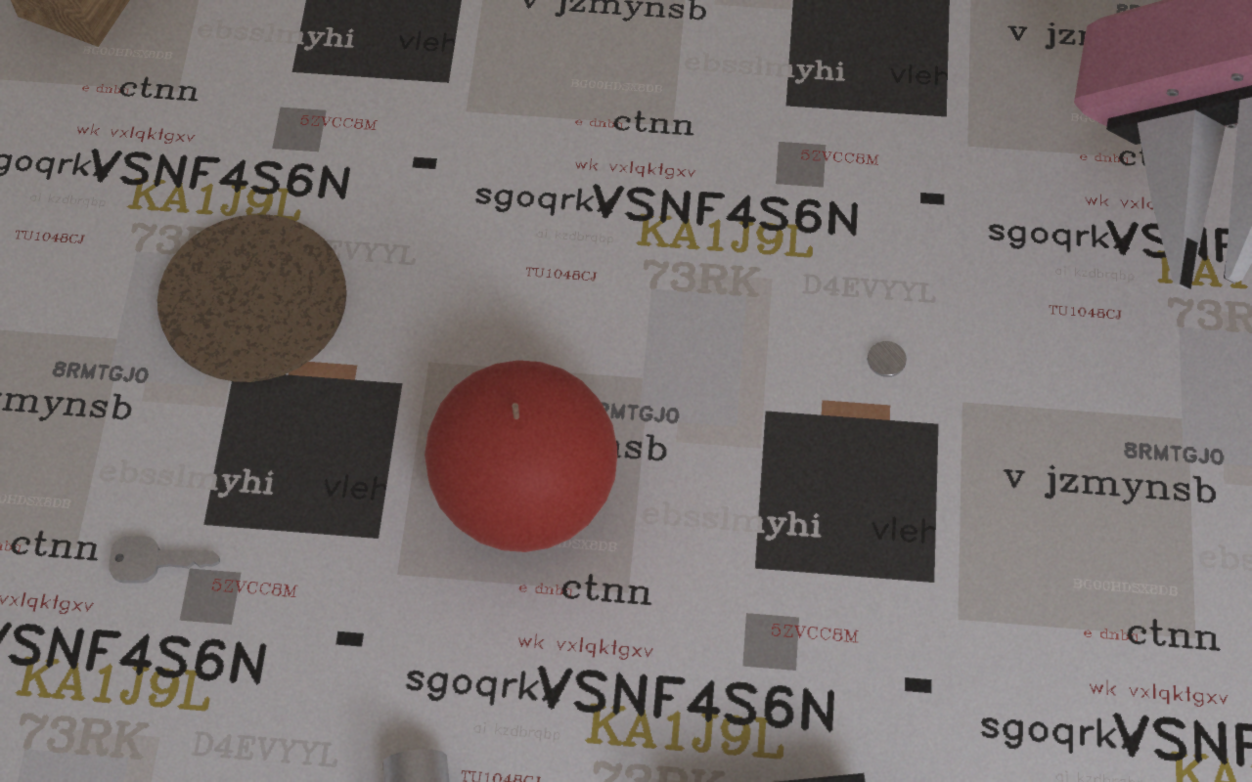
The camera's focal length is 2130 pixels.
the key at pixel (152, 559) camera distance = 94.3 cm.
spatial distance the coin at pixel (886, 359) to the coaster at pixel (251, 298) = 29.8 cm.
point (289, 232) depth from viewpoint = 101.8 cm.
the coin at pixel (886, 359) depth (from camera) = 98.6 cm.
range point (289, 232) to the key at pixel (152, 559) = 17.5 cm.
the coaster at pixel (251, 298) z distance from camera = 100.2 cm.
